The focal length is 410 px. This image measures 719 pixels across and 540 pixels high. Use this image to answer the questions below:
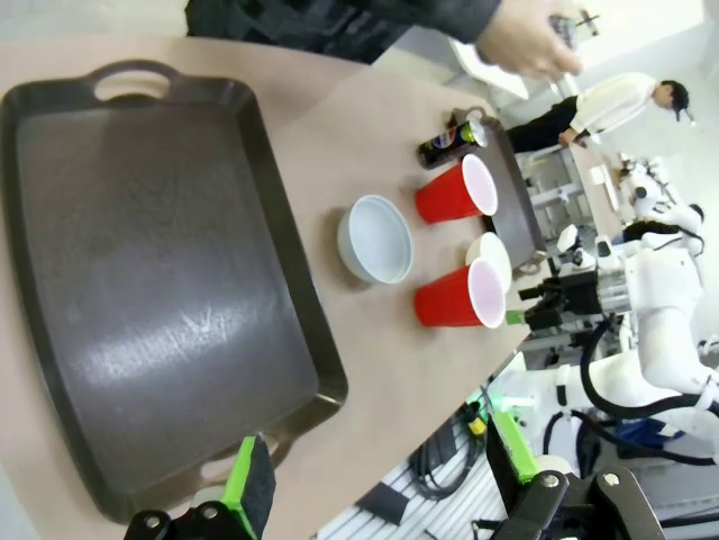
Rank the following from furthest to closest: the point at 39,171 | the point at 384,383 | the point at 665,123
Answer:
the point at 665,123 > the point at 384,383 > the point at 39,171

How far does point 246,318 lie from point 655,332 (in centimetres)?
58.6

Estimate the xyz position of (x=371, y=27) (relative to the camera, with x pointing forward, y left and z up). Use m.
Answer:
(0.561, -0.033, 0.397)

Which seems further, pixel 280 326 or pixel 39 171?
pixel 280 326

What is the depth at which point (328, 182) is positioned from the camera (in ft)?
1.811

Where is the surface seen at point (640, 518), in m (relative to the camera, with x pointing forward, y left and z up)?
(0.063, -0.065, -0.053)

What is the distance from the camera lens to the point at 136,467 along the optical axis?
301 mm

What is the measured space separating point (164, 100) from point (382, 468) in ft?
1.699

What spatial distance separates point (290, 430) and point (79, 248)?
27.8cm

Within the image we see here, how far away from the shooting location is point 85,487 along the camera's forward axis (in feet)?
0.854

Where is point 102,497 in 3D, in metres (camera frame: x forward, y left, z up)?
(0.267, 0.211, -0.186)

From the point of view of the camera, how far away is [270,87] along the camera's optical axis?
1.668 ft

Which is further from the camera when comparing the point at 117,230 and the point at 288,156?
the point at 288,156

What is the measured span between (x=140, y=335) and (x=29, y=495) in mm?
181

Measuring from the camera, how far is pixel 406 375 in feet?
1.861

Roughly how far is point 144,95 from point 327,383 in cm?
38.3

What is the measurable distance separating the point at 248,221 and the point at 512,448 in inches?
15.42

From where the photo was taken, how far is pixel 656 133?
3381 millimetres

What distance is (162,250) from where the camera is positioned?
0.363 metres

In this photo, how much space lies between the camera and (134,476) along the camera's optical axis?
297 mm

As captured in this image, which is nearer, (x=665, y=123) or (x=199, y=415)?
(x=199, y=415)

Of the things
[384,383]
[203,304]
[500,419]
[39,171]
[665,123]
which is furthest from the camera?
[665,123]

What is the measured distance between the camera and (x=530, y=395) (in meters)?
1.016
